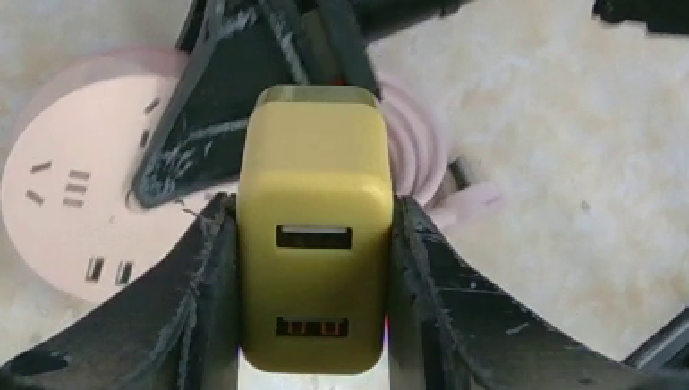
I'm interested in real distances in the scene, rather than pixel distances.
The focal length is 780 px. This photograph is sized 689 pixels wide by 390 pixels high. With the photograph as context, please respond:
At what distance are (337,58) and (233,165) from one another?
62 millimetres

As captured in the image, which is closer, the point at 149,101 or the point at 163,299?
the point at 163,299

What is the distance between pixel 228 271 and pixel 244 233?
0.066 feet

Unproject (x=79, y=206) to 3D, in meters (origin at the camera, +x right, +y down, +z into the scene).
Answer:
(-0.102, 0.004, 0.295)

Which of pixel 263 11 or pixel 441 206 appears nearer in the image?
pixel 263 11

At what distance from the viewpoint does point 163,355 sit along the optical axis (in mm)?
77

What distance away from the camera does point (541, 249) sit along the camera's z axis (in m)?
0.459

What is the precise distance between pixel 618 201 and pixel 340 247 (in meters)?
0.402

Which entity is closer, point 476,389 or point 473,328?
point 476,389

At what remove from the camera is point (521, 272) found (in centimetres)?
45.0

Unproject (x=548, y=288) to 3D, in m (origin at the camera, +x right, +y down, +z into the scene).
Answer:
(0.117, 0.053, 0.455)

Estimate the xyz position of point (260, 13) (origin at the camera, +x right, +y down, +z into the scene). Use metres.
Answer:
(-0.028, -0.061, 0.253)

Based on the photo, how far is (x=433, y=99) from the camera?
453 mm

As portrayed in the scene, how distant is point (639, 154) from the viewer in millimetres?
505

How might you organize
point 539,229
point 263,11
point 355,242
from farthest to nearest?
point 539,229 → point 263,11 → point 355,242

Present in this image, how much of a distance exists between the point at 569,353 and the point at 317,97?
0.254 ft

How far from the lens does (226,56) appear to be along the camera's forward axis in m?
0.262

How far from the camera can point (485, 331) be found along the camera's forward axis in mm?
86

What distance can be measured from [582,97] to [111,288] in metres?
0.323

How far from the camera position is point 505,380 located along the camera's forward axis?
0.230 feet

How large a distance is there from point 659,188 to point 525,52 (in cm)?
12.4

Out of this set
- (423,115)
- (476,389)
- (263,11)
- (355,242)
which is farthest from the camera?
(423,115)

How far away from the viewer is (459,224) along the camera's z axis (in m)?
0.440
